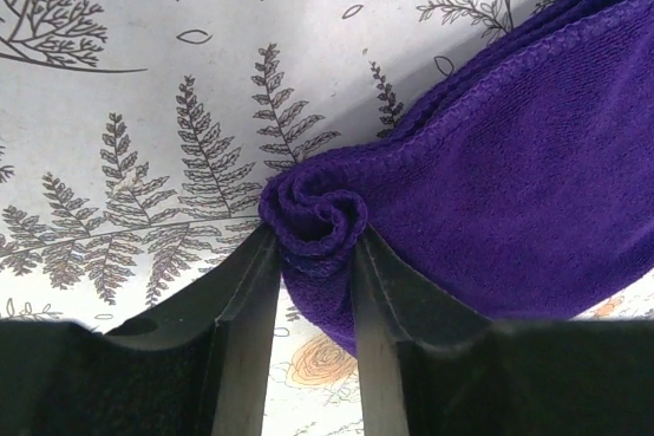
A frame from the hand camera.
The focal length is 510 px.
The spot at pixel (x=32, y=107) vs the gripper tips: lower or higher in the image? The spot at pixel (x=32, y=107) is higher in the image.
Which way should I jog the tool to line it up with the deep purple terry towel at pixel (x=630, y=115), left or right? I'd say right.
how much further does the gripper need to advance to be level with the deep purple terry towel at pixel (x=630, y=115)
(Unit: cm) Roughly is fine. The deep purple terry towel at pixel (x=630, y=115) is 4 centimetres ahead.
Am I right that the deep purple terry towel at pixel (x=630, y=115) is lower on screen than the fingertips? No.
